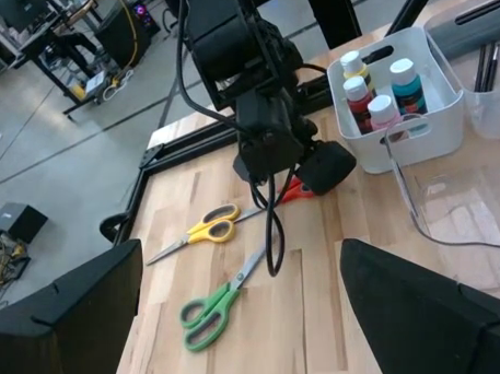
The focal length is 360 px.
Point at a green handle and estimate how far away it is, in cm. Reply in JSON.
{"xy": [206, 329], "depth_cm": 47.6}
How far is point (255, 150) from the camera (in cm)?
35.5
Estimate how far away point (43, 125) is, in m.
5.081
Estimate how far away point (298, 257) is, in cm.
47.0
